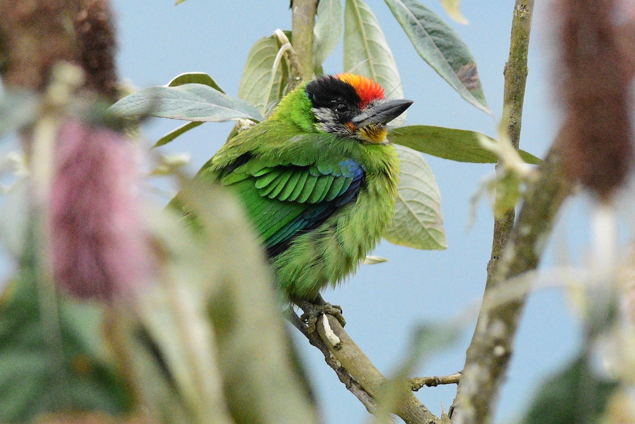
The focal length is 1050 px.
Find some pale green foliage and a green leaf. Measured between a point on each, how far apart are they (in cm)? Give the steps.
Pale green foliage: at (185, 104), depth ≈ 53.4 cm
Green leaf: at (448, 143), depth ≈ 55.8 cm
Difference across the image ≈ 13.8 cm
Depth difference = 55.8 - 53.4 = 2.4 cm
Straight-line distance = √(difference across the image² + depth difference²) = √(13.8² + 2.4²) = 14.0 cm
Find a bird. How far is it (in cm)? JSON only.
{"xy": [316, 180], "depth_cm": 64.5}
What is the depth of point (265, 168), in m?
0.643
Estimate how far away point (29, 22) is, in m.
0.347
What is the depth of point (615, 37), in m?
0.332
